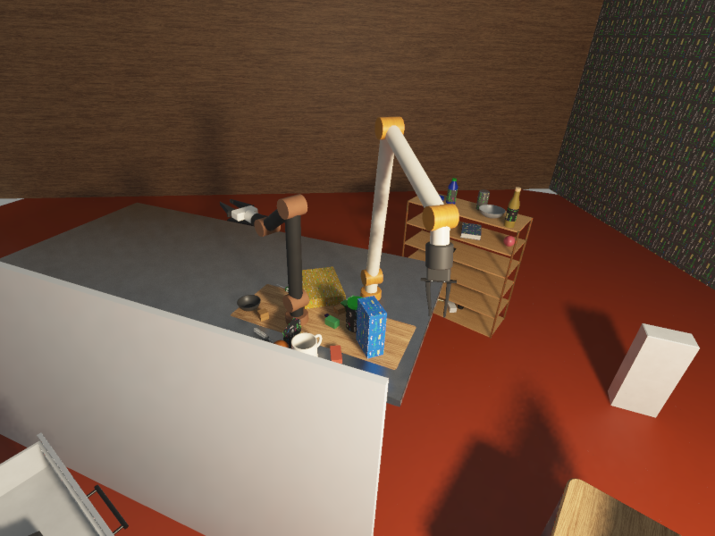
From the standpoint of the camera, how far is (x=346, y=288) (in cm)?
166.0

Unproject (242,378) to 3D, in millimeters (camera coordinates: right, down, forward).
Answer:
(-278, 267, 943)

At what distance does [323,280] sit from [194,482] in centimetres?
86.0

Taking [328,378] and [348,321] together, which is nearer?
[328,378]

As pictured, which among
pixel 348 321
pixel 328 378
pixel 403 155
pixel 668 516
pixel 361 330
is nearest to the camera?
pixel 328 378

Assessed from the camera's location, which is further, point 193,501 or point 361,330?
point 193,501

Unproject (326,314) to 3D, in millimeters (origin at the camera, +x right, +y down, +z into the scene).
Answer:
(-119, 180, 1499)

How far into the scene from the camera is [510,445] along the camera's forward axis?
6.335 ft

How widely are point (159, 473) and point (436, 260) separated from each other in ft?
4.15

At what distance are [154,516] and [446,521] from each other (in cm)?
120.3

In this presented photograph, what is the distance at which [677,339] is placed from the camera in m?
1.89

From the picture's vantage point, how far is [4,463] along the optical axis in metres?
1.08

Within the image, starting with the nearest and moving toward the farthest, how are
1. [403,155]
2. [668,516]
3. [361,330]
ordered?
[403,155], [361,330], [668,516]

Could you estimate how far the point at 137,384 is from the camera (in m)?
1.15

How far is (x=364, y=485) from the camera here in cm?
97.4

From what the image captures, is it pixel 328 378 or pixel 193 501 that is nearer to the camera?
pixel 328 378

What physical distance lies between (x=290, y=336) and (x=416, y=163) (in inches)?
27.03

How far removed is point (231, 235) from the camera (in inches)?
81.28

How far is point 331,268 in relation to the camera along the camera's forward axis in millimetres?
1722

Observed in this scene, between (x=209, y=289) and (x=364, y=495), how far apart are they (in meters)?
1.02

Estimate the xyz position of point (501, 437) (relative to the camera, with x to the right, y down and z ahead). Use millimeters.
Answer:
(729, 855, 1969)

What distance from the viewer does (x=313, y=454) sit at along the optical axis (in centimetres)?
98.9

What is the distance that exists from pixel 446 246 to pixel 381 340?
43.1 cm
